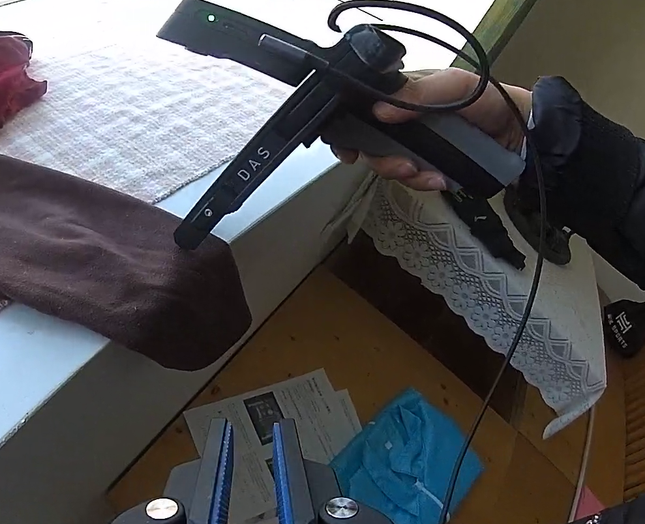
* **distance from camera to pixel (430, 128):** 0.21 metres
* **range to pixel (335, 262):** 0.91 metres
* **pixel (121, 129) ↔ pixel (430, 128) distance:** 0.27 metres
